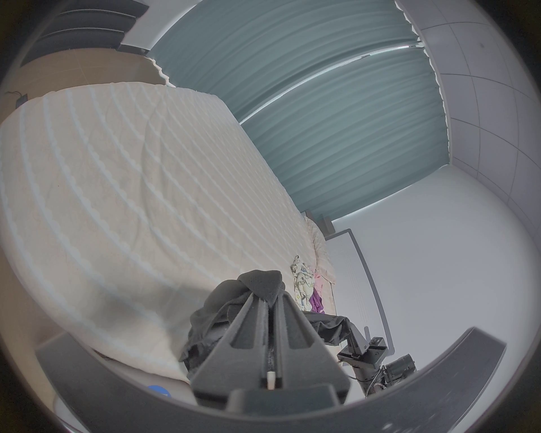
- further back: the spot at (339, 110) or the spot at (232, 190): spot at (339, 110)
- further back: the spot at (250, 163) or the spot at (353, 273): spot at (353, 273)
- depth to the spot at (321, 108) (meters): 1.24
